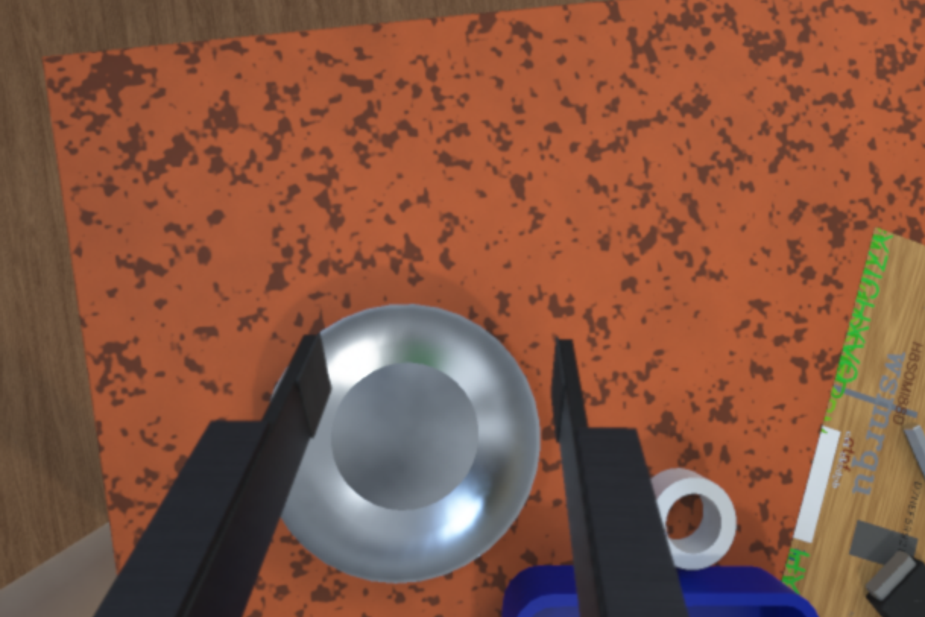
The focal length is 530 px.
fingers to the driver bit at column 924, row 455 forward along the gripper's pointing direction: 87 mm
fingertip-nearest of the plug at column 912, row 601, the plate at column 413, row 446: The plate
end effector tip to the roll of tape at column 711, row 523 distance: 218 mm
